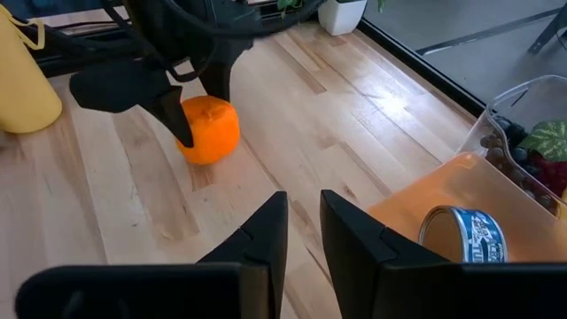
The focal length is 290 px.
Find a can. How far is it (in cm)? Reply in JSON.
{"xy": [462, 234], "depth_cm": 23.1}
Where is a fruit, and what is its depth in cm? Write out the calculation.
Pixel: (211, 115)
Edges: (205, 164), (213, 98)
Apparent size = √((213 − 205)² + (164 − 98)²) = 66 px
Real size ≈ 7.4 cm
Distance from the camera = focal length × real size / apparent size = 290 × 7.4 / 66 = 32.5 cm
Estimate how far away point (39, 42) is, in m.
0.344
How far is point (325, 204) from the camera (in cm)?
10.1
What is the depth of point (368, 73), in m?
0.503
